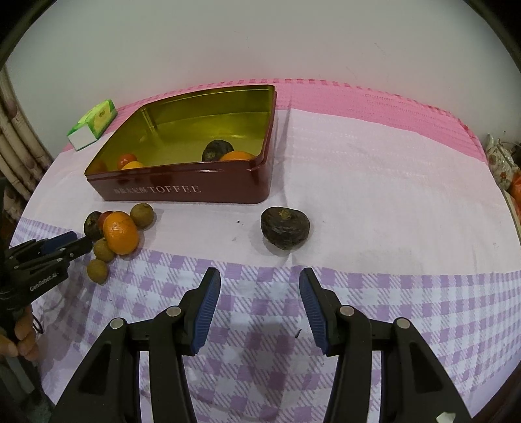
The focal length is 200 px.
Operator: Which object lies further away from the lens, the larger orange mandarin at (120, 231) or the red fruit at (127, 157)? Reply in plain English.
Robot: The red fruit is the farther one.
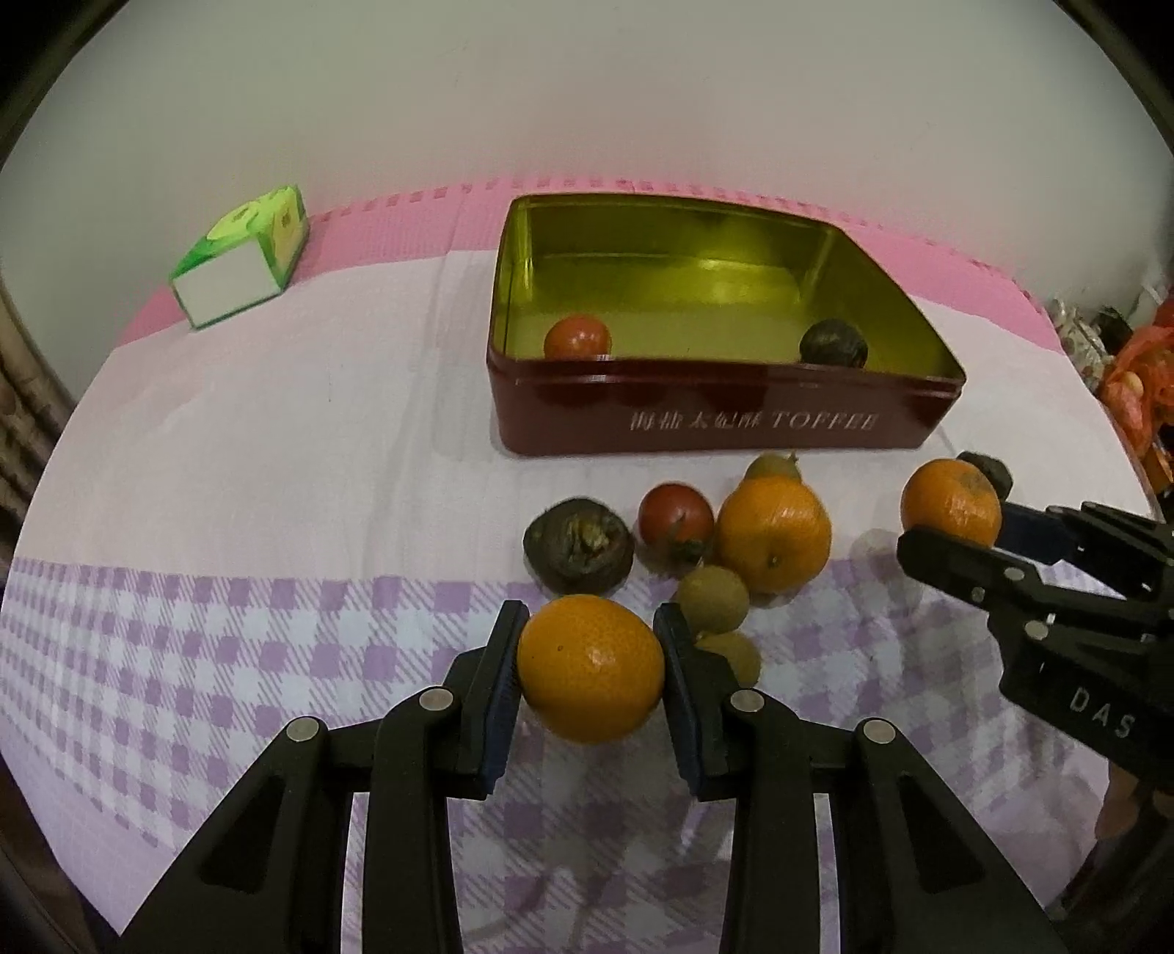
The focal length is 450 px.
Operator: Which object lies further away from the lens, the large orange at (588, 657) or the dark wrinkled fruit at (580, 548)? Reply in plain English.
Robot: The dark wrinkled fruit is the farther one.
